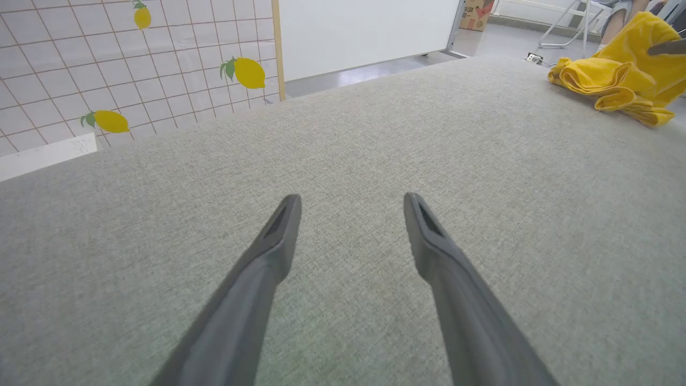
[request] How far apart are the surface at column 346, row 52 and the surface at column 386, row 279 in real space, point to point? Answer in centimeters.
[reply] 113.1 cm
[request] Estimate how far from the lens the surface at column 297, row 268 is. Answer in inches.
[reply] 4.8 in
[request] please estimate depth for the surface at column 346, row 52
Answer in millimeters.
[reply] 1084 mm
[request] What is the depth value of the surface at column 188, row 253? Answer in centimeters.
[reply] 12.4 cm
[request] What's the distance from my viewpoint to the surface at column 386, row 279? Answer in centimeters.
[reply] 12.1 cm
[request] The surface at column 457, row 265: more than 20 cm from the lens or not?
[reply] no
